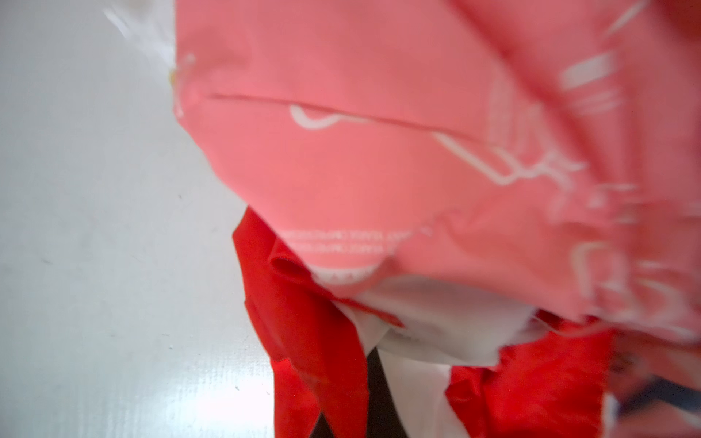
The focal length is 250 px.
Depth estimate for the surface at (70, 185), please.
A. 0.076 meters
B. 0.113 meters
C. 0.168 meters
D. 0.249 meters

C.

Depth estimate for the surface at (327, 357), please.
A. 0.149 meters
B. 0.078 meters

B.

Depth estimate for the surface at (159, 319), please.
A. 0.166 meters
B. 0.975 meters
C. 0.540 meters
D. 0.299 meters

A.

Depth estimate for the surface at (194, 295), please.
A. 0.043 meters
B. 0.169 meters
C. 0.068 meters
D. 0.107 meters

B.

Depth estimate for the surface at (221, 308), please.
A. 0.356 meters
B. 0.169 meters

B.

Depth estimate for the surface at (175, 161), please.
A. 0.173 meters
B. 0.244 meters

A.

